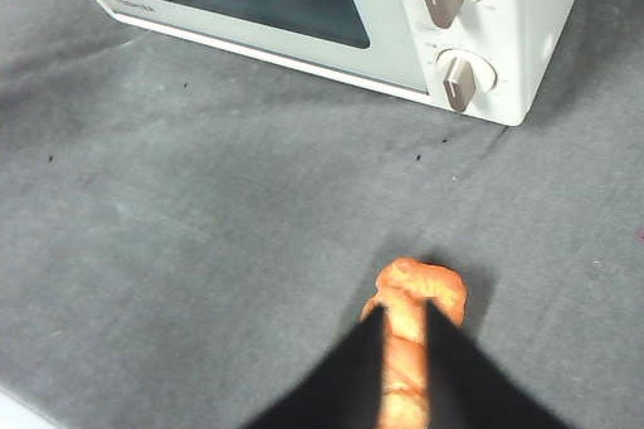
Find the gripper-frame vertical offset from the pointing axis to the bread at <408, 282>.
10.0 centimeters down.

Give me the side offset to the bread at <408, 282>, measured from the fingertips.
0.3 centimeters right.

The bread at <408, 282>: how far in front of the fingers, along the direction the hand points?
18.0 centimeters.

